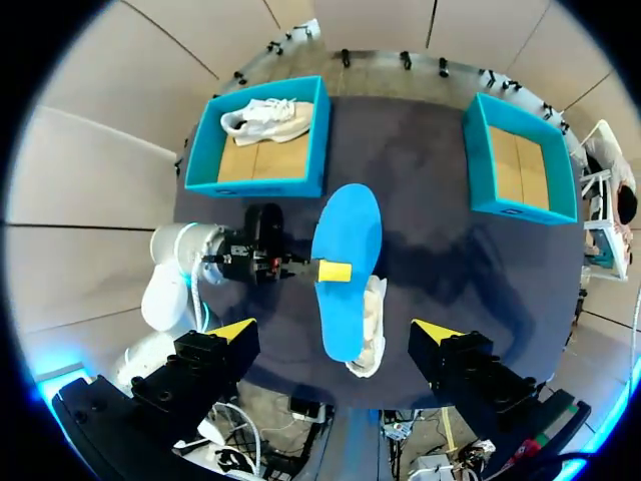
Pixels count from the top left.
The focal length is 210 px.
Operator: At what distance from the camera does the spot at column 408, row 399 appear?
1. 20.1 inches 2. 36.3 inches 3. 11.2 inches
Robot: 1
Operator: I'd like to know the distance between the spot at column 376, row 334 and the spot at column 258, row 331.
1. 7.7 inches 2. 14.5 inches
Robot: 2
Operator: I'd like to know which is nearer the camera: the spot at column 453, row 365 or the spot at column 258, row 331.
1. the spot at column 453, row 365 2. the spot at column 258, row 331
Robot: 1
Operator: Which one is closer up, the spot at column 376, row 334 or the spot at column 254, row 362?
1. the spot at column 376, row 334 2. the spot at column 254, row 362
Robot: 1
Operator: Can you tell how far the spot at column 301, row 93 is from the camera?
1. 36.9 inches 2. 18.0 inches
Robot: 2
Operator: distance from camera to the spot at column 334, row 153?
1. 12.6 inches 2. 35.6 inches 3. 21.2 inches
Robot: 3
